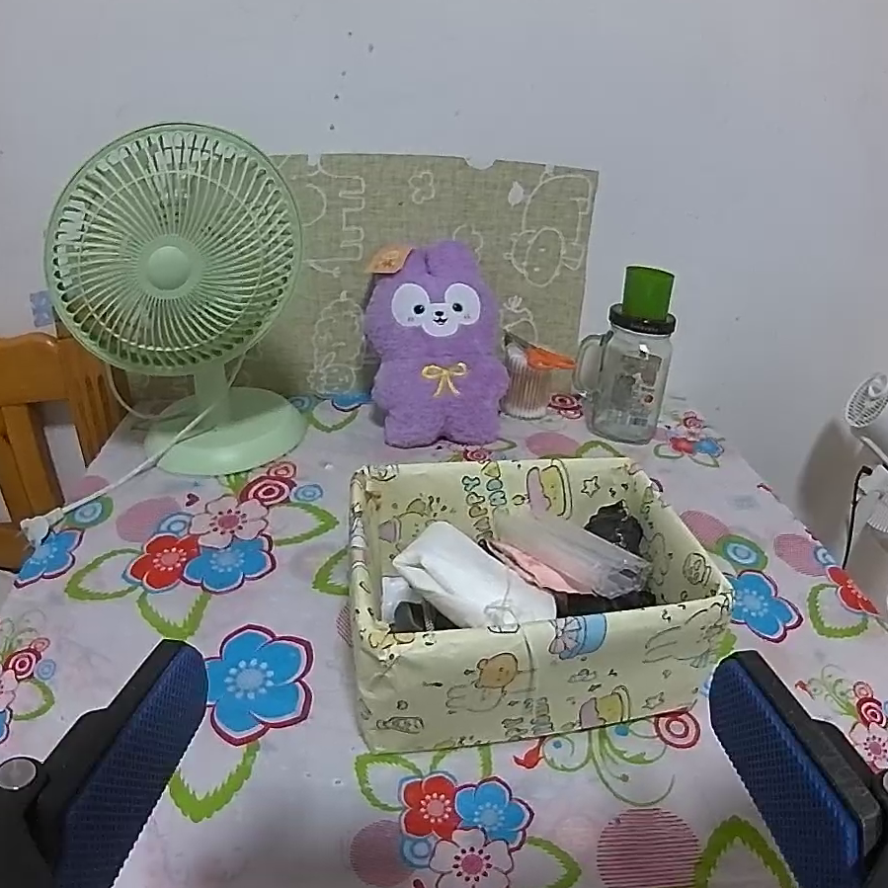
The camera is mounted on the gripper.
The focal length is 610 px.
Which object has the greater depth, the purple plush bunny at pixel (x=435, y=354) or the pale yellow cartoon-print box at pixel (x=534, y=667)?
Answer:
The purple plush bunny
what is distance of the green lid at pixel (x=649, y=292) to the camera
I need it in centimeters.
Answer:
Approx. 57.2 centimeters
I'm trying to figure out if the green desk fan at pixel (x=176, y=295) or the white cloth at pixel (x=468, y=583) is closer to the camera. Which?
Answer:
The white cloth
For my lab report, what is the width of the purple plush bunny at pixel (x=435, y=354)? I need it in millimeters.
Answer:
Approx. 134 millimeters
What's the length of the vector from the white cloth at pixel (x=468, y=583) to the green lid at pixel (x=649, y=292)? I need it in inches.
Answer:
Approx. 15.9 inches
